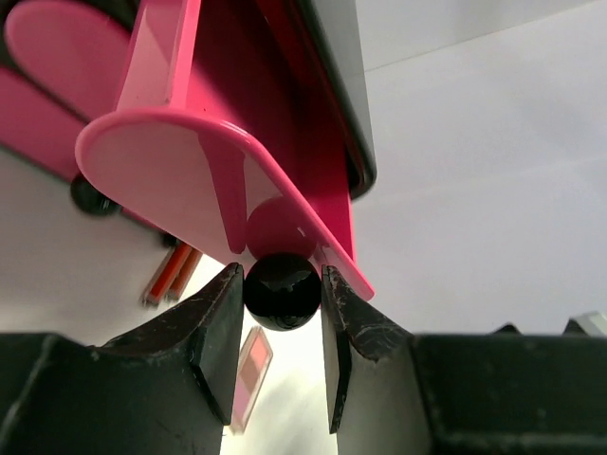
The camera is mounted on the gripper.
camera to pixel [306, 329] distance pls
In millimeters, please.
approx. 593 mm
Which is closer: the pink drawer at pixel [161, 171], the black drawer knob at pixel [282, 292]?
the pink drawer
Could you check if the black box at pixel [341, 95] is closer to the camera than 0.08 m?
no
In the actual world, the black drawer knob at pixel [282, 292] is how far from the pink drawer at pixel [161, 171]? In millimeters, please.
approx. 62 mm
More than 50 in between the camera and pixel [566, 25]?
no
